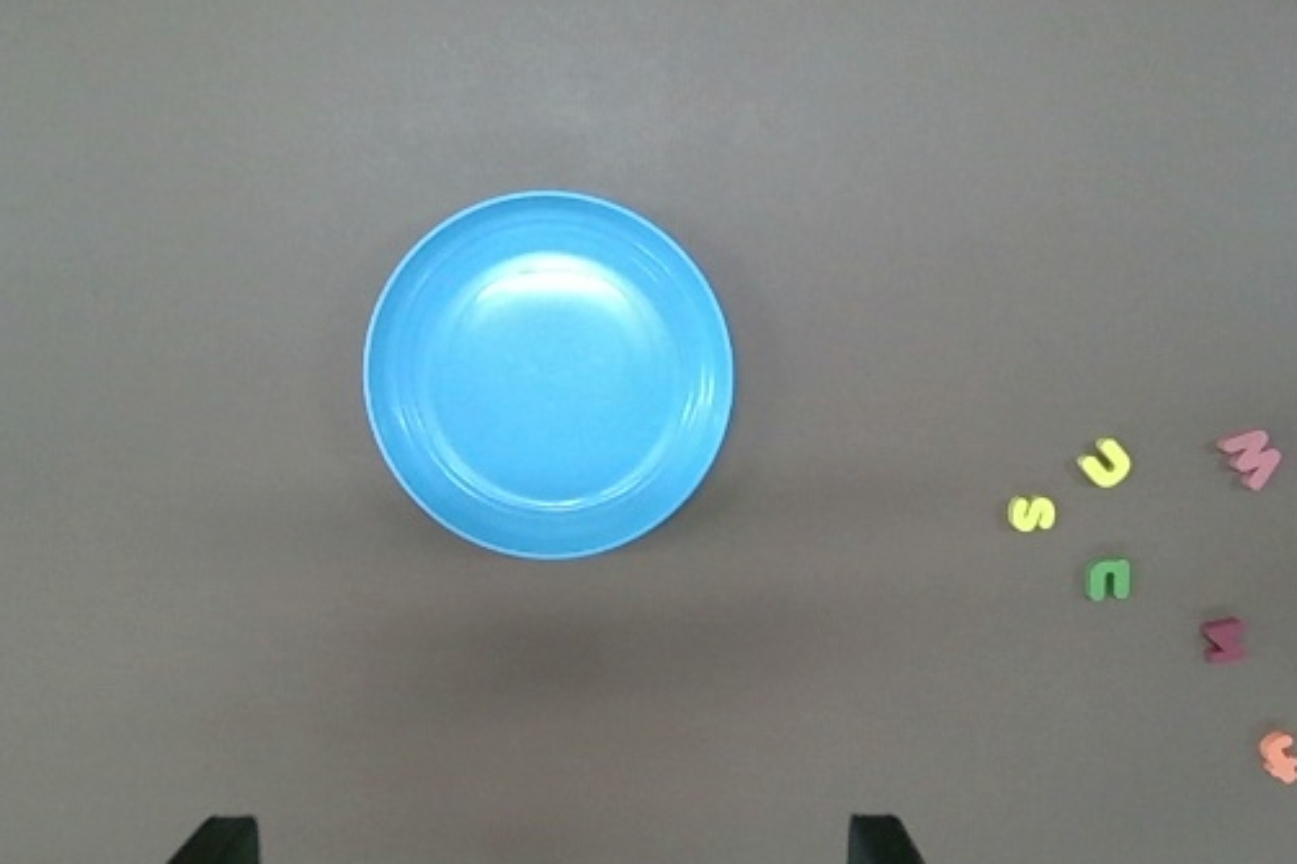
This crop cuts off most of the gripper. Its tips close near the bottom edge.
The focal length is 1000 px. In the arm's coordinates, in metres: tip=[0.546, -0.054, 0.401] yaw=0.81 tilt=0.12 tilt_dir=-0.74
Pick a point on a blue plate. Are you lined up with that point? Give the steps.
Blue plate: pixel (550, 344)
Spot straight below the gripper: (598, 423)
Error right in the picture ≈ -0.025 m
Error up in the picture ≈ 0.045 m
Picture right, in the arm's axes = (cos(yaw), sin(yaw)) = (cos(0.81), sin(0.81)) = (0.689, 0.724)
Picture up, in the arm's axes = (-sin(yaw), cos(yaw)) = (-0.724, 0.689)
Move = error right * picture right + error up * picture up = -0.025 * (0.689, 0.724) + 0.045 * (-0.724, 0.689) = (-0.050, 0.013) m
Target = tip + move = (0.546, -0.054) + (-0.050, 0.013) = (0.496, -0.041) m
Distance to move = sqrt((-0.050)^2 + 0.013^2) = 0.052 m
Lined up (within 0.02 m)? 0.052 >= 0.02, so no
